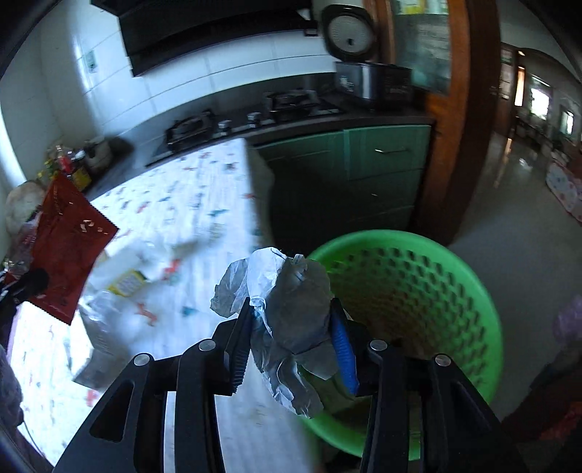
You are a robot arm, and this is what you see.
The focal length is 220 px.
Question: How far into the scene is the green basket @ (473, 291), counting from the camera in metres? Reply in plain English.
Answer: The green basket @ (473, 291) lies at roughly 0.216 m from the camera.

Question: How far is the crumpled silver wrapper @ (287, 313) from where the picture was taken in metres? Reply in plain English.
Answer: The distance from the camera to the crumpled silver wrapper @ (287, 313) is 0.093 m.

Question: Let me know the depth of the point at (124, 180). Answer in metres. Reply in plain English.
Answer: Along the camera's viewing axis, the point at (124, 180) is 0.602 m out.

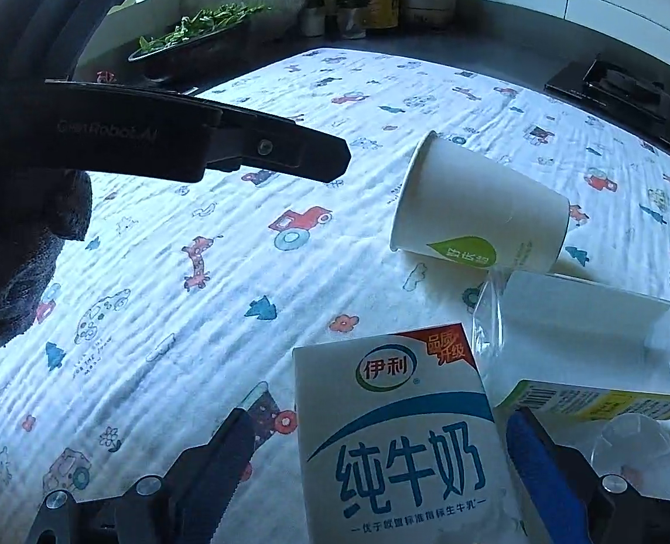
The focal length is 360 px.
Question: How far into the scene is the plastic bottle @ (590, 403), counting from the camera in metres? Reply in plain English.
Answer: The plastic bottle @ (590, 403) lies at roughly 0.114 m from the camera.

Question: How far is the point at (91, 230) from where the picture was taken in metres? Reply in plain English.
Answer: The distance from the camera to the point at (91, 230) is 0.274 m.

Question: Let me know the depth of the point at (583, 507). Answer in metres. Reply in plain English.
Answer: Along the camera's viewing axis, the point at (583, 507) is 0.053 m out.

